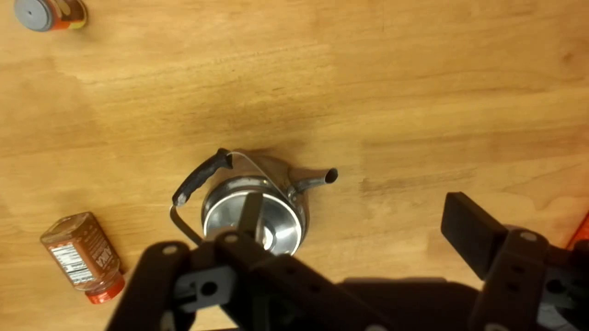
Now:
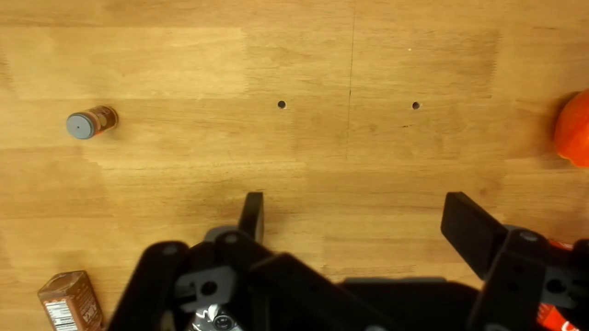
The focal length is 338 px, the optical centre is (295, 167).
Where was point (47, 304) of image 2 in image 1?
[53, 250]
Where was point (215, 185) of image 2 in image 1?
[221, 89]
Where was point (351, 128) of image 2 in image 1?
out of view
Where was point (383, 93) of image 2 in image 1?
out of view
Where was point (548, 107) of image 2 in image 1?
out of view
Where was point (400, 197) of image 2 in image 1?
[455, 79]
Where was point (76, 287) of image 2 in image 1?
[82, 229]
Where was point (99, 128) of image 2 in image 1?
[60, 17]
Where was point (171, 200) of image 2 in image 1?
[171, 115]
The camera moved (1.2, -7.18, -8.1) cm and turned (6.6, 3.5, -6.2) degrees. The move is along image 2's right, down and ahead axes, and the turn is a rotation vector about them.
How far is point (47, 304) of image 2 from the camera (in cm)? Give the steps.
Match in image 1: (53, 250)
Lens distortion: small
With the camera's turn undone = (53, 250) rotated by (-6.6, -3.5, 6.2) degrees = (1, 267)
Parallax in x = 1 - 47 = -46 px
Pixels from centre = 1 - 295 = -294 px
Depth = (focal length * move right - pixels from centre * move ahead) / parallax = (338 * 1.2 - (-294) * (-8.1)) / (-46) = (405.6 - 2381.4) / (-46) = -1975.8 / (-46) = 43.0 cm
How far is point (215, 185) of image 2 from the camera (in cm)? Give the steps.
Match in image 1: (221, 89)
Lens distortion: small
With the camera's turn undone = (221, 89) rotated by (-6.6, -3.5, 6.2) degrees = (208, 120)
Parallax in y = 120 - 185 = -65 px
Pixels from centre = 120 - 167 = -47 px
Depth = (focal length * move down - pixels from centre * move ahead) / parallax = (338 * (-7.18) - (-47) * (-8.1)) / (-65) = (-2426.84 - 380.7) / (-65) = -2807.54 / (-65) = 43.2 cm
